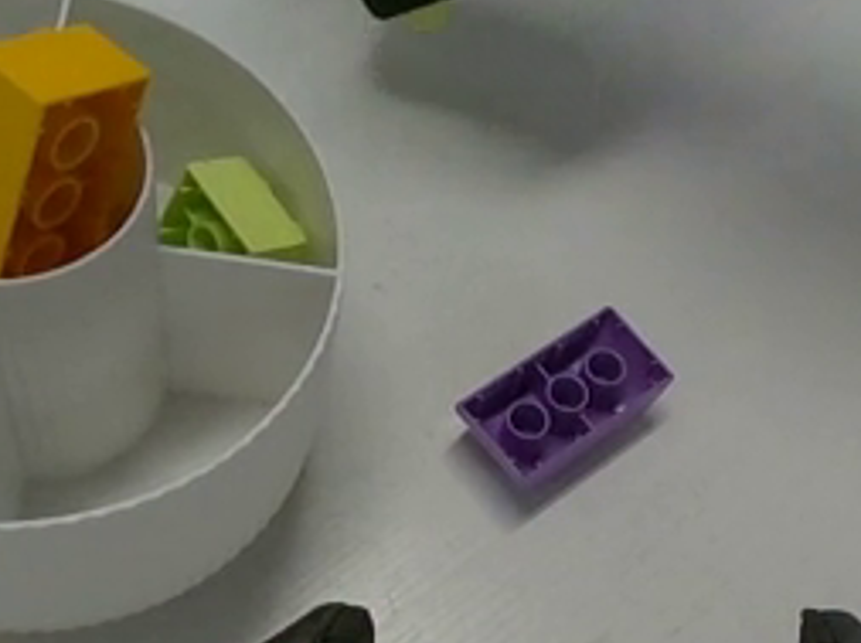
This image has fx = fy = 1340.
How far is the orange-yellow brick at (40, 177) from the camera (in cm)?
28.7
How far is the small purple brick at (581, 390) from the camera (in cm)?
43.7
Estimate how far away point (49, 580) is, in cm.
30.3
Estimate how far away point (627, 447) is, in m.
0.430
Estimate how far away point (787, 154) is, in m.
0.503
